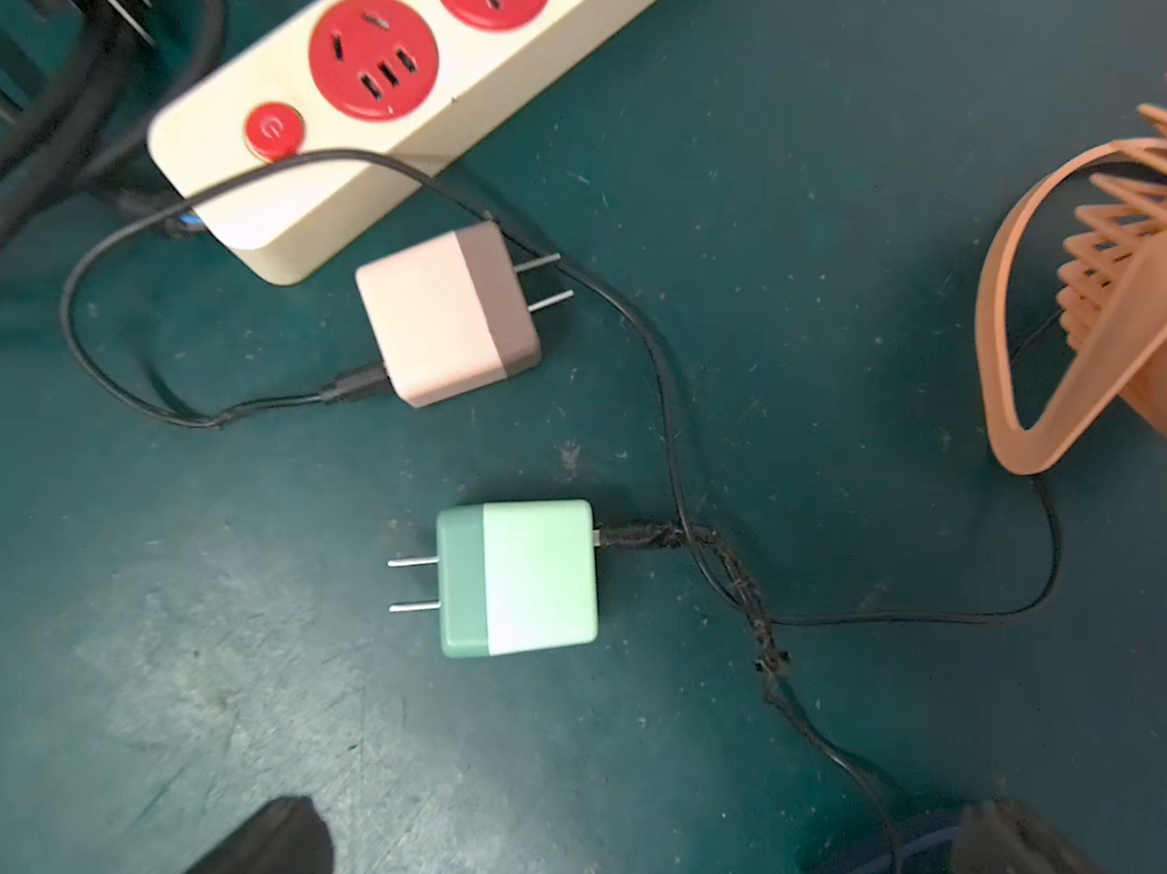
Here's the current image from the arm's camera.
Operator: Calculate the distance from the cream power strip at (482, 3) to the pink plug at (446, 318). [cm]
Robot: 9.6 centimeters.
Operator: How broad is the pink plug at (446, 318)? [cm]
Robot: 4.4 centimeters.
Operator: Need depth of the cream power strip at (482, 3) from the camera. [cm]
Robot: 20.9 centimeters.
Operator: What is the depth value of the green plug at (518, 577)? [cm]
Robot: 19.6 centimeters.
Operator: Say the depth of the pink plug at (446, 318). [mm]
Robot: 197 millimeters.
